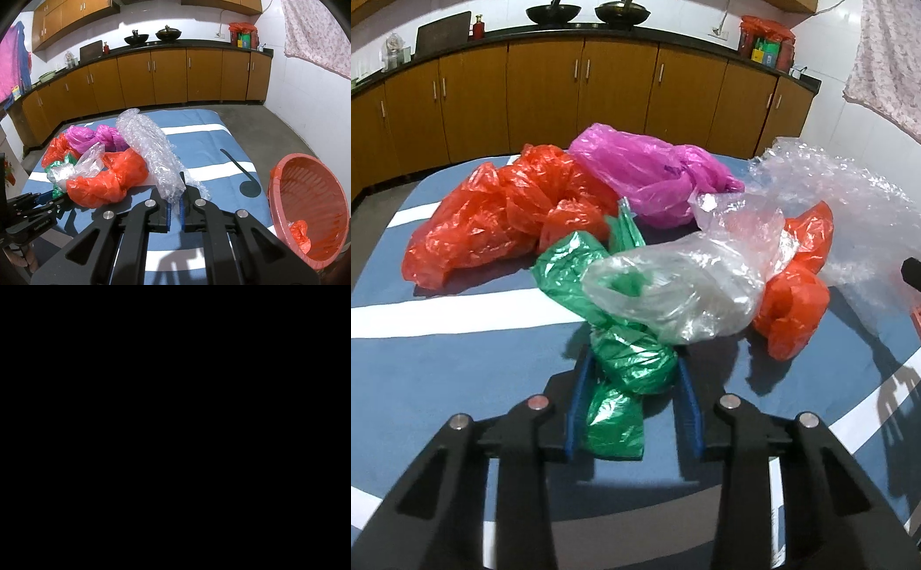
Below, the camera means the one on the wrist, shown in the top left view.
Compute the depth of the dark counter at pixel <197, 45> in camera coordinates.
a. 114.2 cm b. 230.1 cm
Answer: a. 114.2 cm
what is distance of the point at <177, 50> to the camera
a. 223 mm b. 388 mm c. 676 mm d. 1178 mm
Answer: d. 1178 mm
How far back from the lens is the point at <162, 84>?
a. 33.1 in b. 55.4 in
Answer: b. 55.4 in
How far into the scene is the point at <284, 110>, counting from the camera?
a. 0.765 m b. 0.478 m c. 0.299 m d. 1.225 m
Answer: d. 1.225 m
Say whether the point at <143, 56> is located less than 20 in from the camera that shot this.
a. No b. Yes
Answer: a. No
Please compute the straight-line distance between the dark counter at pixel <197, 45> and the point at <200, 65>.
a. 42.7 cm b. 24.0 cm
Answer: b. 24.0 cm
